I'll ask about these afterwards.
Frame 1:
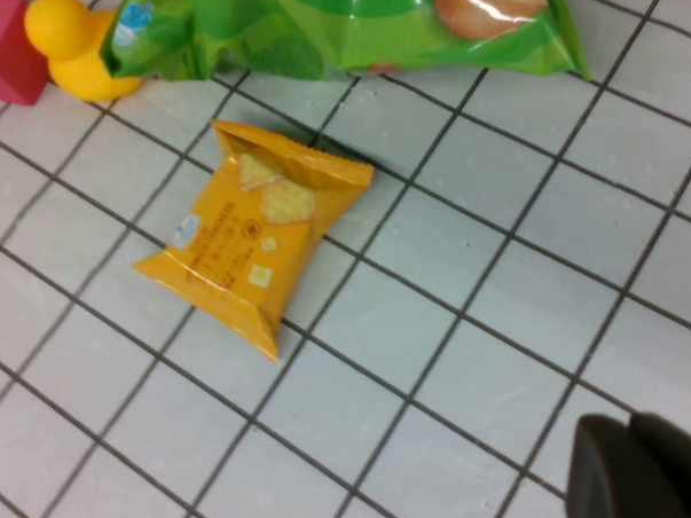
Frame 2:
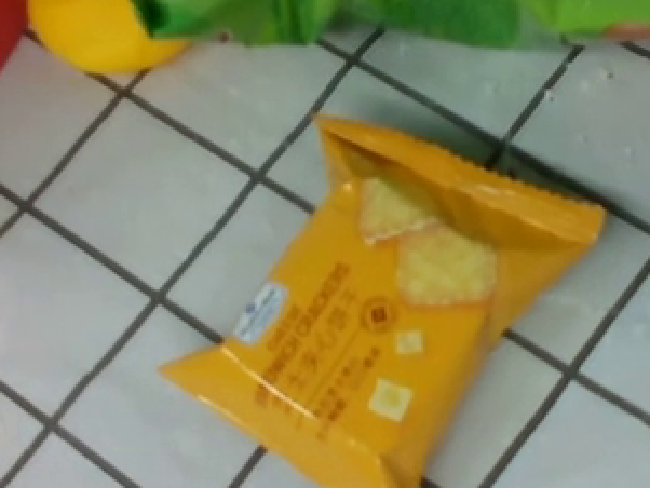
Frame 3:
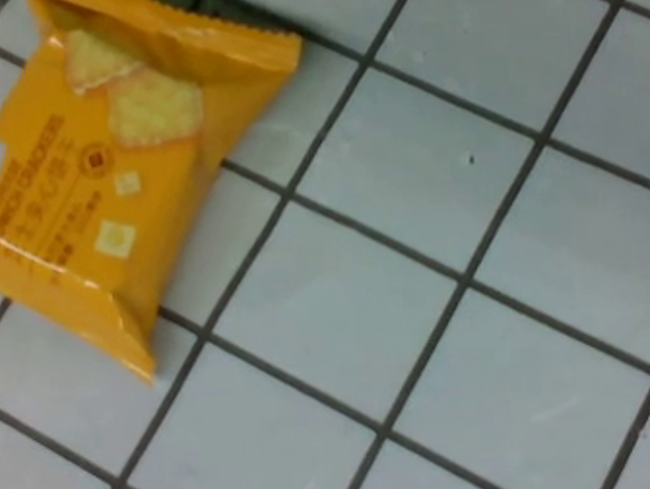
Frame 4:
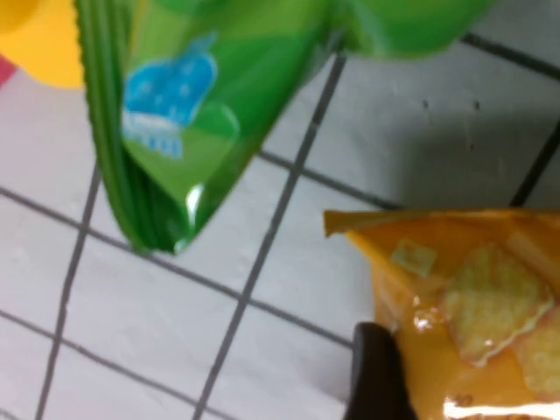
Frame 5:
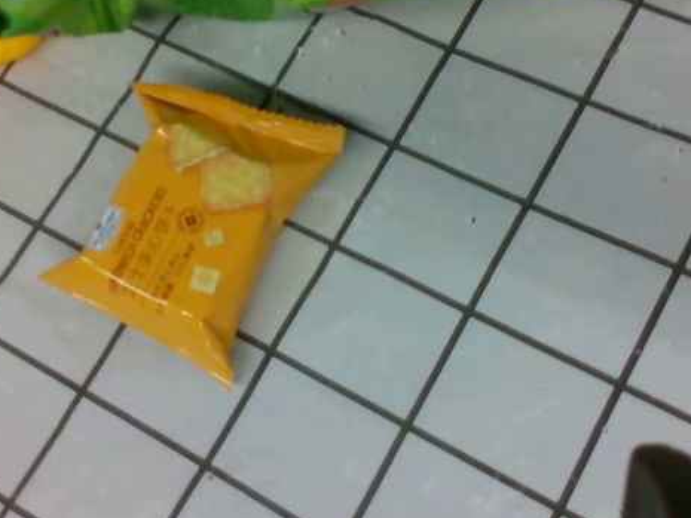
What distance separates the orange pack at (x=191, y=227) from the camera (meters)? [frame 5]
about 0.264 m
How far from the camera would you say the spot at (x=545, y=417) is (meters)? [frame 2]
about 0.282 m
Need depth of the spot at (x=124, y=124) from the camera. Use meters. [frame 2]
about 0.345 m
